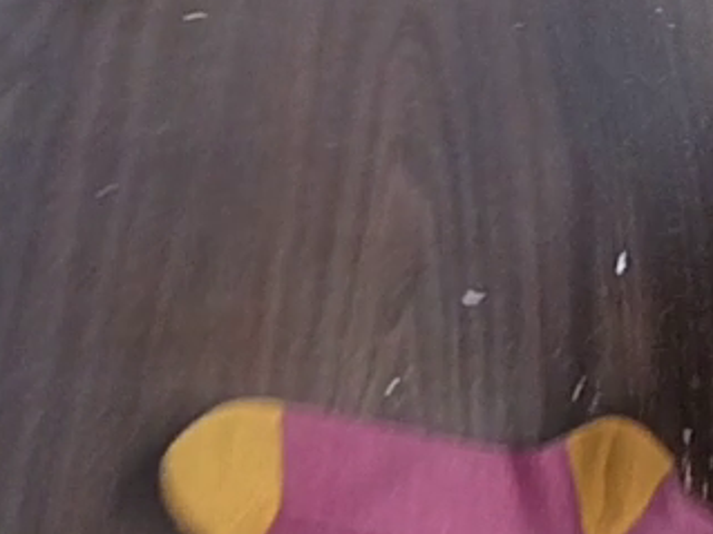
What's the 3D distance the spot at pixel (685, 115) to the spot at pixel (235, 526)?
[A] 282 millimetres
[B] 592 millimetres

A

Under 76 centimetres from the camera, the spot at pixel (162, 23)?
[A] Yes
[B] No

A

